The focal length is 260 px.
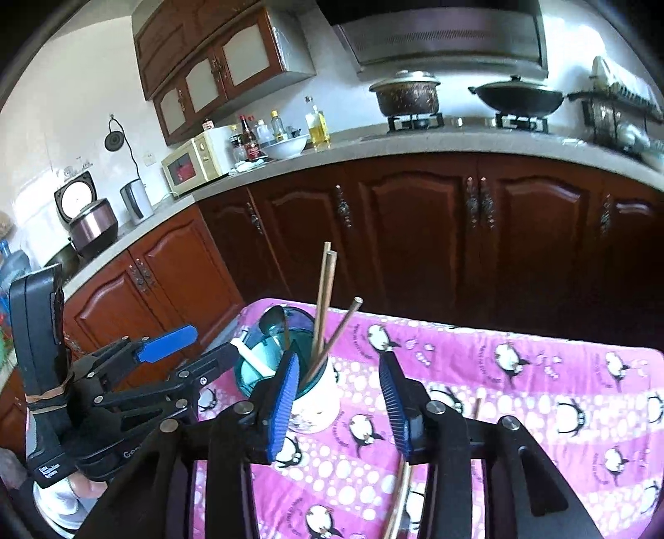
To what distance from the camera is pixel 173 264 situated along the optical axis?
1.012m

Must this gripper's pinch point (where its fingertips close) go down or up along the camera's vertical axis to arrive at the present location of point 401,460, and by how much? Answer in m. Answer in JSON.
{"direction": "down", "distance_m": 0.163}

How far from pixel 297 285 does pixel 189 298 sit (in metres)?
0.549

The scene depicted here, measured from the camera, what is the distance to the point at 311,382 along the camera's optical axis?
0.256 m

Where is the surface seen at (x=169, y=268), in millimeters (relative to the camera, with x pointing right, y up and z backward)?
(-758, 124, -1001)

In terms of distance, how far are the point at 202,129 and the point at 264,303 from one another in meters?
1.495

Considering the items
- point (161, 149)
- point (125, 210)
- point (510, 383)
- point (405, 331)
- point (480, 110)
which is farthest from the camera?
point (161, 149)

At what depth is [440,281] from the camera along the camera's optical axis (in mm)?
808

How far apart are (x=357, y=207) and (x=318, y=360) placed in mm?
615

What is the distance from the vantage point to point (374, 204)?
73.8 centimetres

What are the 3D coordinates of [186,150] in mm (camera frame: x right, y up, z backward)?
(-827, 806, -1082)

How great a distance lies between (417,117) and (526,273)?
64.5 centimetres

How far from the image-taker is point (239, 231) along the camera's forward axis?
3.506ft

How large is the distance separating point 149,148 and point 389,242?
1.646m

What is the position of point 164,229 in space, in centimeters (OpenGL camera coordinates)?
(-76.8, 29.6, -94.5)

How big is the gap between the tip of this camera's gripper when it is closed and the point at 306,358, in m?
0.195

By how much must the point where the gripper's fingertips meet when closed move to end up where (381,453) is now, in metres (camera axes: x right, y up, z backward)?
(0.057, -0.161, -0.142)

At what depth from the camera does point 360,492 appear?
23.5 cm

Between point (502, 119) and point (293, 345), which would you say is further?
point (502, 119)

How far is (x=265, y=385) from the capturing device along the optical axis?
3.84 inches

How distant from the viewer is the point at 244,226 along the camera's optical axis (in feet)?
3.388

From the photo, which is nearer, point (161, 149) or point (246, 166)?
point (246, 166)

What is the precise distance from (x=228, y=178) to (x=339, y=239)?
1.711ft

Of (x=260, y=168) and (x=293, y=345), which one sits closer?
(x=293, y=345)

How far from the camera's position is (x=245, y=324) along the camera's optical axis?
51.2 cm

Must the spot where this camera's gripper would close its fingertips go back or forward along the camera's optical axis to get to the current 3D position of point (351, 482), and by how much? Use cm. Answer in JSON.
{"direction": "forward", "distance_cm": 11.9}

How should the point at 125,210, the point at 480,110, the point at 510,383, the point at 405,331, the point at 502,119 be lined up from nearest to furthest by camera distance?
the point at 510,383 → the point at 405,331 → the point at 502,119 → the point at 480,110 → the point at 125,210
